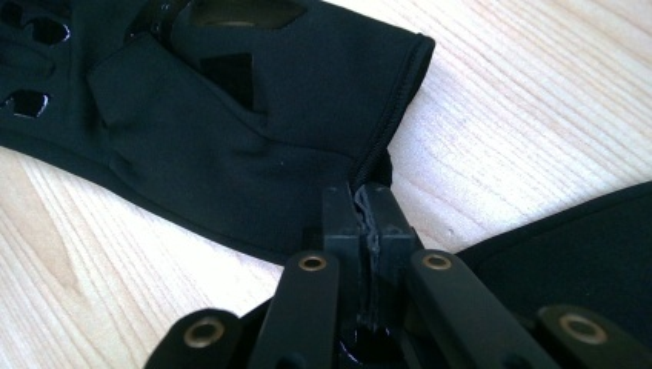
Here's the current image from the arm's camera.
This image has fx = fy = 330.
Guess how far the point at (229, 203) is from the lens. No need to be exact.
11 cm
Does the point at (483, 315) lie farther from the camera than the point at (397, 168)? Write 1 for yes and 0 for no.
0
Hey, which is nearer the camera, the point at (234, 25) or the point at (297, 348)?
The point at (297, 348)
